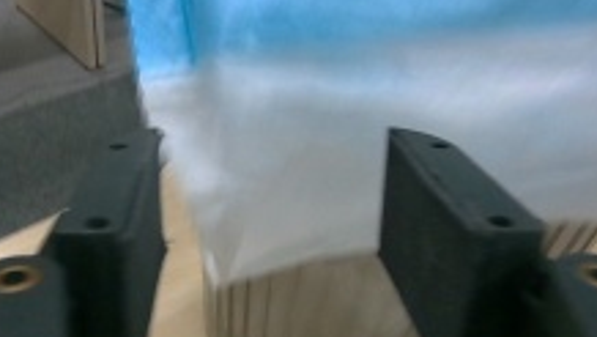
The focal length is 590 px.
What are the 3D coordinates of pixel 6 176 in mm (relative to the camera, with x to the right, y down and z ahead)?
(-681, 21, 1316)

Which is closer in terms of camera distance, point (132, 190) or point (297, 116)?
point (132, 190)

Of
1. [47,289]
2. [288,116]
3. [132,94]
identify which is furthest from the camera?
[132,94]

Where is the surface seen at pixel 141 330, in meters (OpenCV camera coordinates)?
(-0.022, 0.023, 0.082)

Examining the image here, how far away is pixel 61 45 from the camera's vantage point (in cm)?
179.0

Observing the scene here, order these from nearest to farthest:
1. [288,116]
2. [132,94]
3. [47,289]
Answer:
[47,289]
[288,116]
[132,94]

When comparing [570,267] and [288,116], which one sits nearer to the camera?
[570,267]

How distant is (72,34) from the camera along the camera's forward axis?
170.0 centimetres

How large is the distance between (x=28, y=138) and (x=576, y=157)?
1.47 m

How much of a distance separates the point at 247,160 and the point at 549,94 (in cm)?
8.5

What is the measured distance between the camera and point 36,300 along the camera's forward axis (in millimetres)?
63

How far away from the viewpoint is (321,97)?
0.509ft

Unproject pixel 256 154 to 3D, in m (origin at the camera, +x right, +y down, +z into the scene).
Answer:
(-0.012, -0.004, 0.157)

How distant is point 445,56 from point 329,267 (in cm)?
10.1

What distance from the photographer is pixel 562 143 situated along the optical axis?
176mm

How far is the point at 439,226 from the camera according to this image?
0.280 ft

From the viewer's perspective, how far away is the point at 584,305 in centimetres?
6.8

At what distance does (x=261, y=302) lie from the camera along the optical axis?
26.8 centimetres

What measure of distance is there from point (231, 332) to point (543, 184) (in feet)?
0.59

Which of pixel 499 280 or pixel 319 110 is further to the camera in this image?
pixel 319 110

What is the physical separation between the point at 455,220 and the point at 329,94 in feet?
0.27

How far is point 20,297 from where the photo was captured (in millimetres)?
63
